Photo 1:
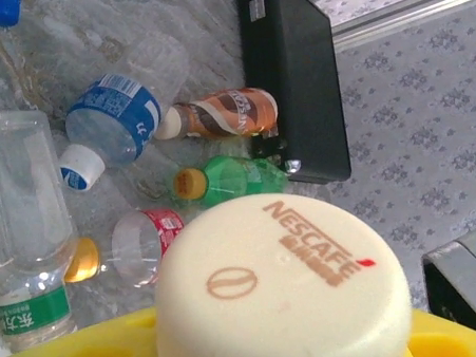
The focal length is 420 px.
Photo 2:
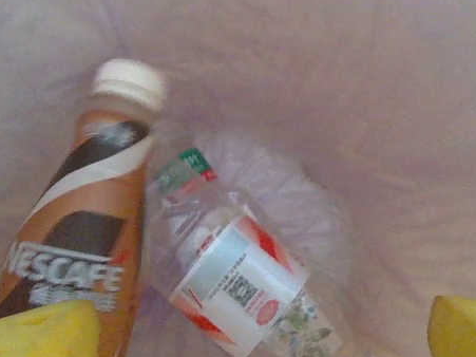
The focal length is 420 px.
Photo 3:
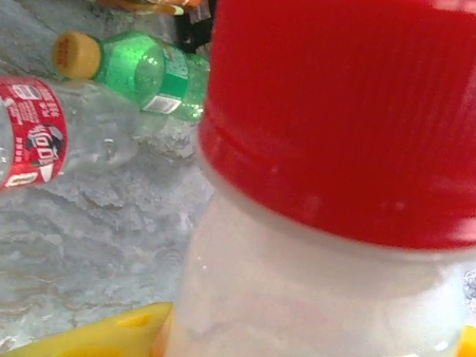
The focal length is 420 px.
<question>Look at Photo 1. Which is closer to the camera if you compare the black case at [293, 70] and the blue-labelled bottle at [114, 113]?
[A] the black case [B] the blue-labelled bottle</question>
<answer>B</answer>
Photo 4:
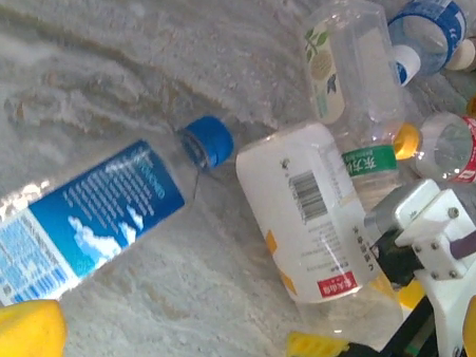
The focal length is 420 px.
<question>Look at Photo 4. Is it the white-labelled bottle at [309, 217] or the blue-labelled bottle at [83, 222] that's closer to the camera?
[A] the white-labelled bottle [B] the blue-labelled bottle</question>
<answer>B</answer>
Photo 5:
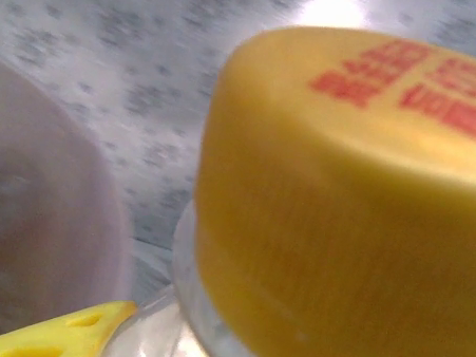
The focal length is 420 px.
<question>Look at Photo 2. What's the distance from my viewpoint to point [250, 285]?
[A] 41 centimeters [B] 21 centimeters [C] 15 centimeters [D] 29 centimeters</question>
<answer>B</answer>
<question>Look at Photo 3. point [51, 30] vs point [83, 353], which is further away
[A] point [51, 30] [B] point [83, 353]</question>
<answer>A</answer>
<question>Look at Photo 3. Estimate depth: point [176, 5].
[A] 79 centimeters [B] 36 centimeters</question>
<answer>B</answer>
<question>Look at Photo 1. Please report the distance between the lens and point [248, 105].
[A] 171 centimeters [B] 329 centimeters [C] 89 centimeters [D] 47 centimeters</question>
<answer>D</answer>
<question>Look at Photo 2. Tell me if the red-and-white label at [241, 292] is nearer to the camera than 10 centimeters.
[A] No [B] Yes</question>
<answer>A</answer>
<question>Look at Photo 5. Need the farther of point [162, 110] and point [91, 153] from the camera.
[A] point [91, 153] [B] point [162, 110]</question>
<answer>B</answer>
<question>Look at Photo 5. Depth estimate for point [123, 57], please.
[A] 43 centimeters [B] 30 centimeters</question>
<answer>A</answer>
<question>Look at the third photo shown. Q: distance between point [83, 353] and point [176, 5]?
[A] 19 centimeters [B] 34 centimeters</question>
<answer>B</answer>
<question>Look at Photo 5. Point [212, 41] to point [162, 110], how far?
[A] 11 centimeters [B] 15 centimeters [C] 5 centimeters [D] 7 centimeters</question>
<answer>A</answer>
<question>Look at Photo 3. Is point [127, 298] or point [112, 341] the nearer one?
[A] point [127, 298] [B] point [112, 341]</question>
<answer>B</answer>
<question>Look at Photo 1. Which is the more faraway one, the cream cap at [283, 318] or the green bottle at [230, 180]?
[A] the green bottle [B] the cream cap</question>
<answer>A</answer>
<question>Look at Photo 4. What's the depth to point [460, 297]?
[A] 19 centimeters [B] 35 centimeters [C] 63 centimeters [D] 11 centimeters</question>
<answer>A</answer>
